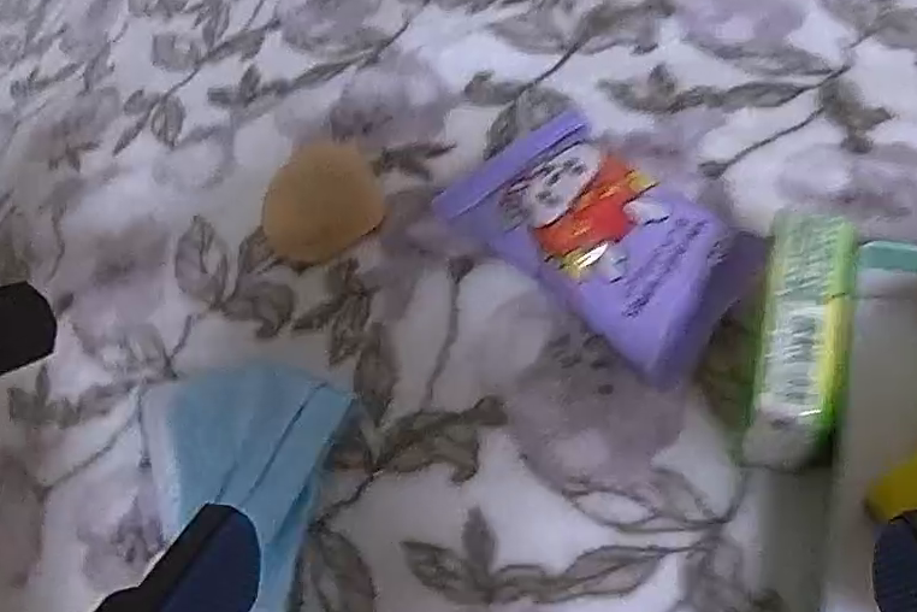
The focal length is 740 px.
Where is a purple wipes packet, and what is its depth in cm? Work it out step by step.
Pixel: (643, 263)
Endpoints: (504, 151), (716, 320)
Apparent size = √((716 − 504)² + (320 − 151)²) = 271 px
Physical size ≈ 9.3 cm
Distance = focal length × physical size / apparent size = 740 × 9.3 / 271 = 25.4 cm
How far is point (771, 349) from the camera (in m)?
0.186
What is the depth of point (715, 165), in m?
0.275
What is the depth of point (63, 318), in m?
0.286
